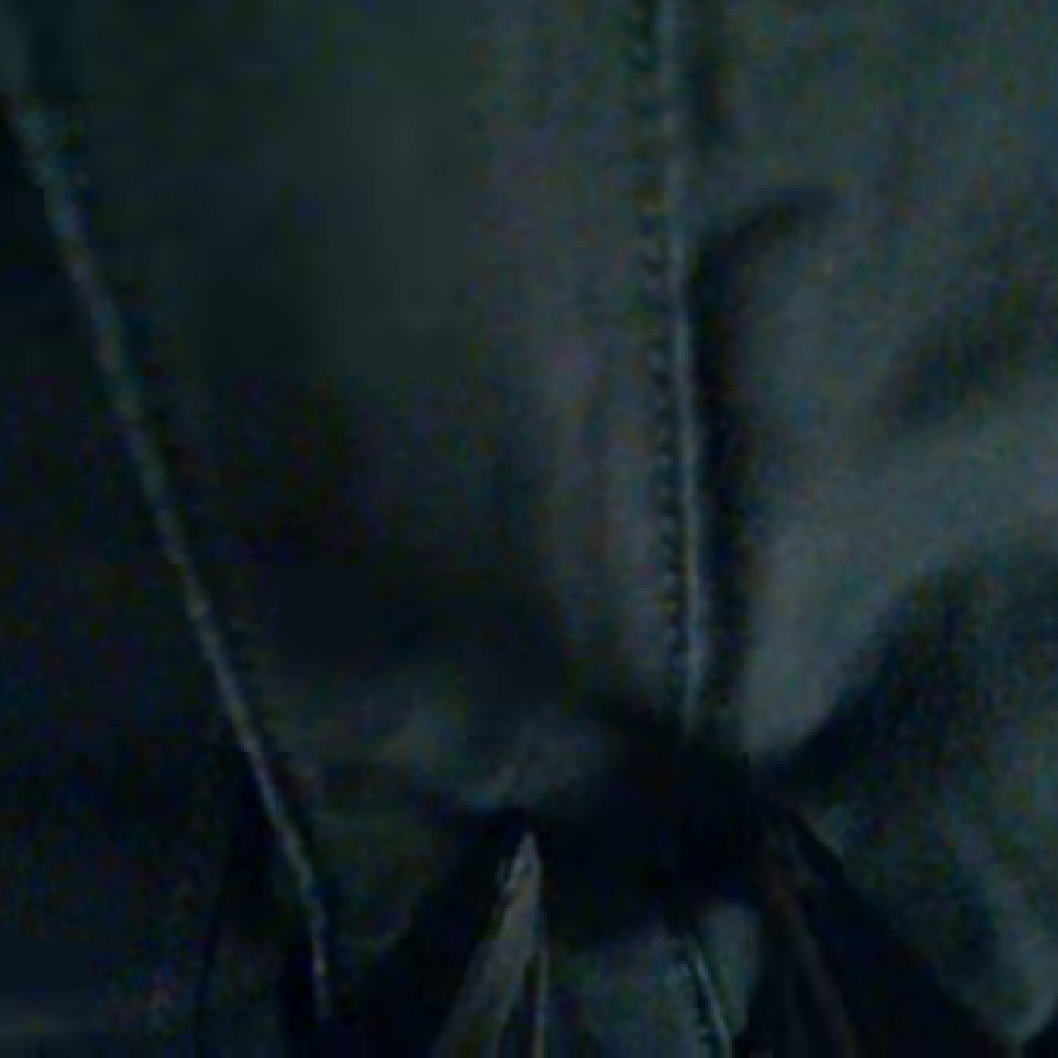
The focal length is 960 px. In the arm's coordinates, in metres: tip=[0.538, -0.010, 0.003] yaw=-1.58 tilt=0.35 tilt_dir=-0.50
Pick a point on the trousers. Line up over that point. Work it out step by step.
Trousers: at (894, 442)
Where the gripper would land: (635, 829)
Offset right in the picture ≈ 0.028 m
Offset up in the picture ≈ 0.042 m
Picture right, in the arm's axes = (cos(yaw), sin(yaw)) = (cos(-1.58), sin(-1.58)) = (-0.009, -1.000)
Picture up, in the arm's axes = (-sin(yaw), cos(yaw)) = (1.000, -0.009)
Move = offset right × picture right + offset up × picture up = 0.028 × (-0.009, -1.000) + 0.042 × (1.000, -0.009) = (0.042, -0.028) m
Target = tip + move = (0.538, -0.010) + (0.042, -0.028) = (0.580, -0.038) m
Distance to move = √(0.042² + (-0.028)²) = 0.050 m
Lined up before moving (within 0.02 m)? 0.050 ≥ 0.02, so no
